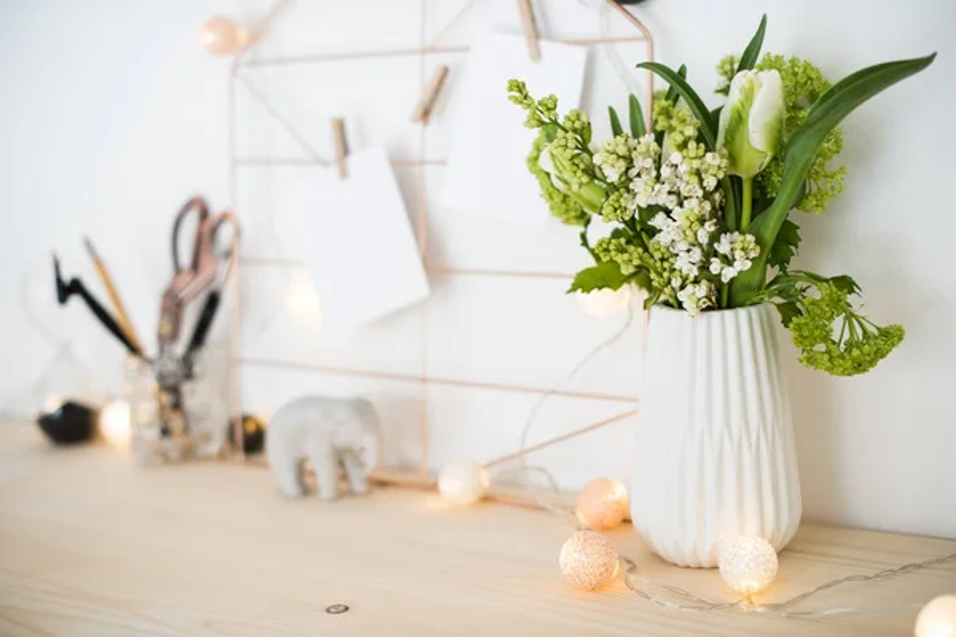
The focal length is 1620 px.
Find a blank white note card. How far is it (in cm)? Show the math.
Position in the image: (352, 239)
Edges: (321, 169), (386, 314)
Size in the image = √((386 − 321)² + (314 − 169)²) = 159 px
Physical size ≈ 12.6 cm
Depth = focal length × physical size ÷ size in the image = 1620 × 12.6 ÷ 159 = 128.4 cm
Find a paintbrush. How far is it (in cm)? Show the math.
Position in the image: (113, 295)
Edges: (85, 238), (141, 351)
Size in the image = √((141 − 85)² + (351 − 238)²) = 126 px
Physical size ≈ 10.8 cm
Depth = focal length × physical size ÷ size in the image = 1620 × 10.8 ÷ 126 = 138.9 cm
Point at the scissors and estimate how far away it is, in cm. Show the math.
Position in the image: (188, 290)
Edges: (174, 432), (207, 206)
Size in the image = √((207 − 174)² + (432 − 206)²) = 228 px
Physical size ≈ 19.1 cm
Depth = focal length × physical size ÷ size in the image = 1620 × 19.1 ÷ 228 = 135.7 cm
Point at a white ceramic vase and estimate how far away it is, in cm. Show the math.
Position in the image: (714, 435)
Edges: (711, 566), (717, 311)
Size in the image = √((717 − 711)² + (566 − 311)²) = 255 px
Physical size ≈ 16.9 cm
Depth = focal length × physical size ÷ size in the image = 1620 × 16.9 ÷ 255 = 107.4 cm
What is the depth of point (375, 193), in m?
1.272
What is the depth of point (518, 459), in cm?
125.8
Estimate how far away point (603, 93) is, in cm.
118.6
